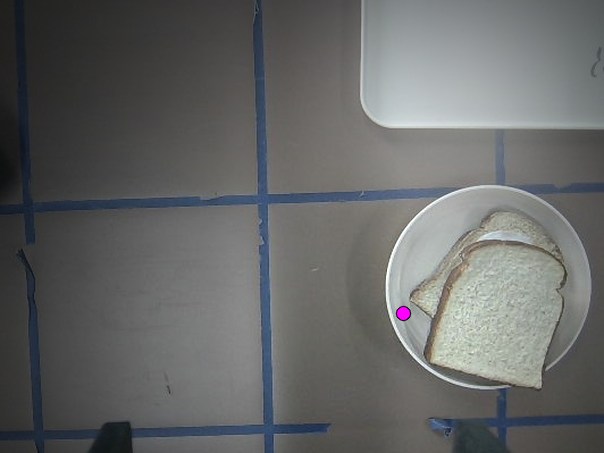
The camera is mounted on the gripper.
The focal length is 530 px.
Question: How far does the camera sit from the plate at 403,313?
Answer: Around 52.7 cm.

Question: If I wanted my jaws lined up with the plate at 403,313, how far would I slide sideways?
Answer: Something like 14.1 cm right.

